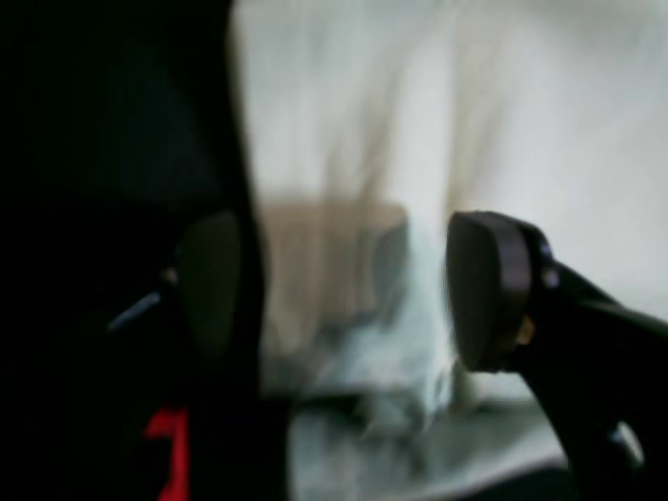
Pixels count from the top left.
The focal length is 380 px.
Depth estimate for the spot at [413, 340], please.
Answer: The depth is 0.150 meters.
How far away from the viewer does the spot at [73, 106] sit?
Answer: Close to 0.139 meters.
what is distance of the spot at [246, 58] to the camera
Answer: It's 0.131 meters away.
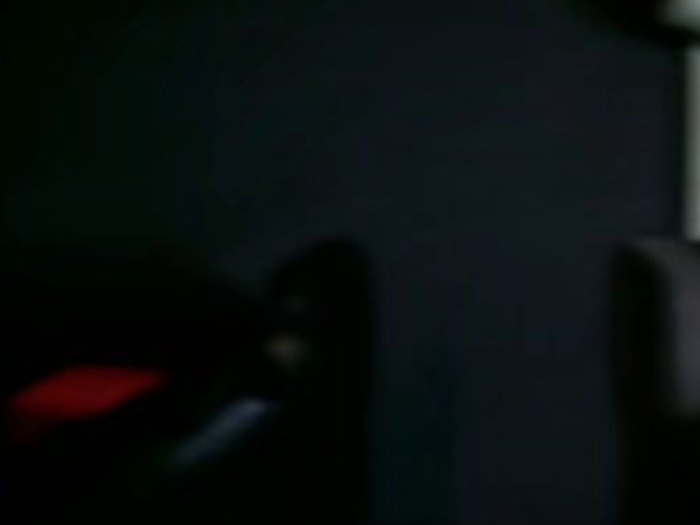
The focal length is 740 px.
Depth estimate for the spot at [496, 283], please.
Answer: The depth is 0.177 meters.
How far away from the viewer does the spot at [489, 414] sit?
Answer: Close to 0.177 meters.
what is distance of the spot at [402, 29] to the camera
Answer: It's 0.180 meters away.
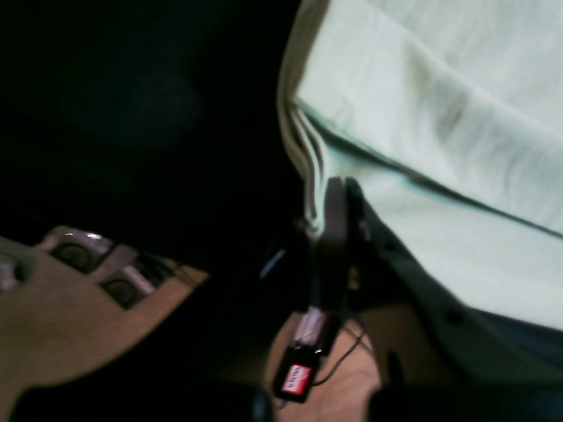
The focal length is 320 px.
Depth estimate for the spot at [443, 212], please.
Answer: The depth is 0.136 meters.
How far away from the viewer does the spot at [388, 326] sit?
Answer: Close to 0.075 meters.
what is distance of the spot at [514, 247] to the camera
Answer: It's 0.143 meters away.
